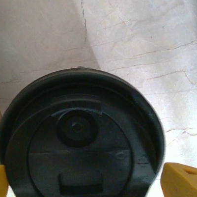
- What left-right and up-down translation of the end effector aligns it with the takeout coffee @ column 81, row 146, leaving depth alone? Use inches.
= left by 0.0 and up by 0.6
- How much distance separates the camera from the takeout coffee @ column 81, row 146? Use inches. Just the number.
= 3.4
